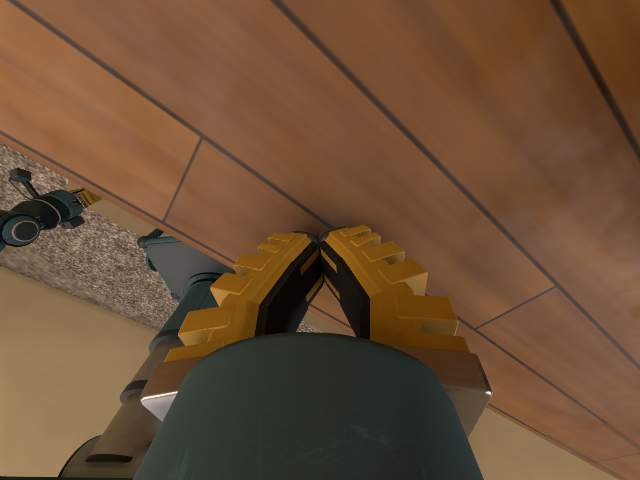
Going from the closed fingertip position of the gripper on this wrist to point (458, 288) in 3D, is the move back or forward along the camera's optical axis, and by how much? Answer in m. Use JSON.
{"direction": "forward", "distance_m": 0.037}

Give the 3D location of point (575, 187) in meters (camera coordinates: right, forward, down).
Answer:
(0.129, 0.116, -0.026)

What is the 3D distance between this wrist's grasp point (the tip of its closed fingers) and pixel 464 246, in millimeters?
88

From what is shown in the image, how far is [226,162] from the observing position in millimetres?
115

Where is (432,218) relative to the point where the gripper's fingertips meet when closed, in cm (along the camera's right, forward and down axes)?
(6.2, 1.0, -2.5)

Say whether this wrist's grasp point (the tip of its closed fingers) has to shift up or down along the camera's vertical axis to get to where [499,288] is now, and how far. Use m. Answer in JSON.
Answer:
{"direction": "down", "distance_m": 0.020}

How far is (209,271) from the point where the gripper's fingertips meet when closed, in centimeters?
60.7

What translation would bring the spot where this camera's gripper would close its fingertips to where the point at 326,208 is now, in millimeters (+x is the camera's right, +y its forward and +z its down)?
(3, 9, -30)

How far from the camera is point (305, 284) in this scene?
107mm

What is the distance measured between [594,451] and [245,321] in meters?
0.510

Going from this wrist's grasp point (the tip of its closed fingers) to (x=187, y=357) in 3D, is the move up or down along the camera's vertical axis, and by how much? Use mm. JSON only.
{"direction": "down", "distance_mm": 19}

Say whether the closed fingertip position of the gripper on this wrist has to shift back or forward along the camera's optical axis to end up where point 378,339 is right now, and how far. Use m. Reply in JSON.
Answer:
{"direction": "back", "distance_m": 0.056}

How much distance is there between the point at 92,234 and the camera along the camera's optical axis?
118.8 cm

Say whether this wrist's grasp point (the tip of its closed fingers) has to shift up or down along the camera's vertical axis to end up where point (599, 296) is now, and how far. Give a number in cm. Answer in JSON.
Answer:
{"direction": "down", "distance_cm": 2.5}

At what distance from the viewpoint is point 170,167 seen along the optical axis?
11.7 cm

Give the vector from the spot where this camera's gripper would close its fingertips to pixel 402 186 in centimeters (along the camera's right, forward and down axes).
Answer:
(4.2, 0.1, -4.0)

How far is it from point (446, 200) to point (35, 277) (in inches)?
85.67

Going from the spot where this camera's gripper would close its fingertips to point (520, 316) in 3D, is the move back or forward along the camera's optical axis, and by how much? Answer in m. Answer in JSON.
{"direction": "forward", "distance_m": 0.050}

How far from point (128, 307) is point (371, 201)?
1.920 meters

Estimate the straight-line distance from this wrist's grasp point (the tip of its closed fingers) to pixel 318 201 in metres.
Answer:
0.034
